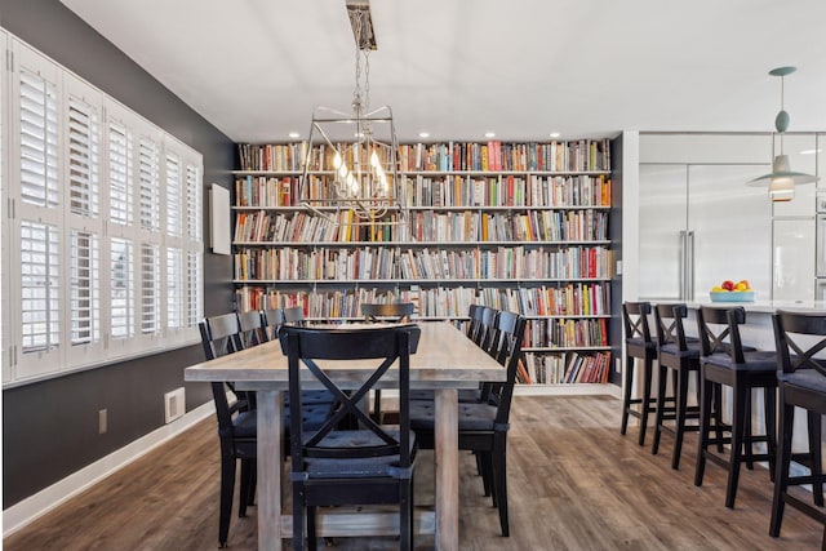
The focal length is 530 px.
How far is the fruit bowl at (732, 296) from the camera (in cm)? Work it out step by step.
Opposite edges: (709, 296), (754, 297)
True span ≈ 30.9 cm
Span in the image = sqrt((754 - 709)^2 + (297 - 296)^2) = 45 px
Depth = focal length * true span / span in the image = 530 * 30.9 / 45 = 363.9 cm
